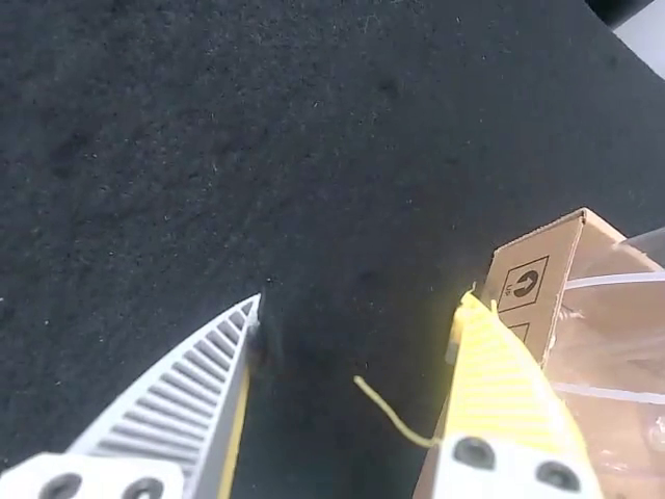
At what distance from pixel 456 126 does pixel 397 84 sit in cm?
3.8

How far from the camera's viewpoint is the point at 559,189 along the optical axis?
25.8cm

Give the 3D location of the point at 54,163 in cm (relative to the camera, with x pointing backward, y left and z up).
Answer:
(-17.0, 9.5, 2.9)

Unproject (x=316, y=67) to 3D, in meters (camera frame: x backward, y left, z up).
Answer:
(-0.227, 0.002, 0.085)

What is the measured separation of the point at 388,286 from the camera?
200 millimetres

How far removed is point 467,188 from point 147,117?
0.151m

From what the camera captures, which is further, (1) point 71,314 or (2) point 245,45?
(2) point 245,45

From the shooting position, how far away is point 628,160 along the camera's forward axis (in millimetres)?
289

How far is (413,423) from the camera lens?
184mm

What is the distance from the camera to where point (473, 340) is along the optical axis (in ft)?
0.384

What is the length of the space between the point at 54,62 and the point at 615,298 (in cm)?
22.8

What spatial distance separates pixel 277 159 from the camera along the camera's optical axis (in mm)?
202

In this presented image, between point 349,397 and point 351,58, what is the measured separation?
0.162 m

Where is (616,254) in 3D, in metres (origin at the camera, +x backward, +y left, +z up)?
(-0.172, -0.108, -0.004)

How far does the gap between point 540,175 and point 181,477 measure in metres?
0.243

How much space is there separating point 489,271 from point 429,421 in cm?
7.4

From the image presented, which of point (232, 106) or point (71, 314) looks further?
point (232, 106)

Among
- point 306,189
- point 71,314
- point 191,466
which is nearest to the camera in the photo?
point 191,466

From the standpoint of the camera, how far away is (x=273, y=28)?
0.226 m

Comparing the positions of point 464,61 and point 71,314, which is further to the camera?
point 464,61

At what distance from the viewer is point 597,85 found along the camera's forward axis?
0.304m

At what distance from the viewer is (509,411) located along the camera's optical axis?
9.1 cm

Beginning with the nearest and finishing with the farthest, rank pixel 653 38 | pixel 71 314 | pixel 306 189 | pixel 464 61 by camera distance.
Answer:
pixel 71 314
pixel 306 189
pixel 464 61
pixel 653 38
